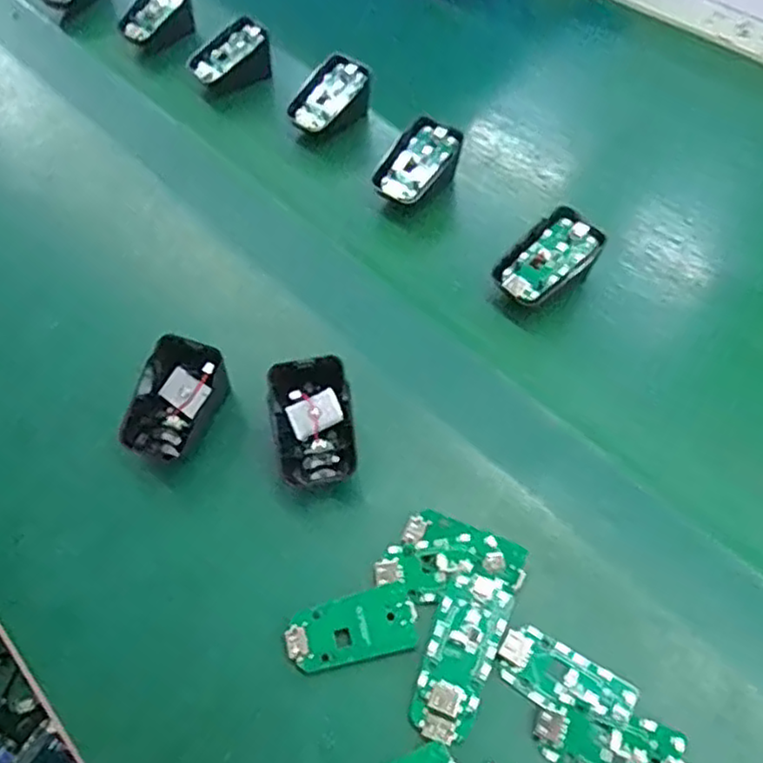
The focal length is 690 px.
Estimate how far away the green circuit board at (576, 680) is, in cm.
32.2
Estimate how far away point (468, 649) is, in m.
0.327
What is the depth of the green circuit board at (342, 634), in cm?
34.0
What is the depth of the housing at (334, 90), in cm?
56.3
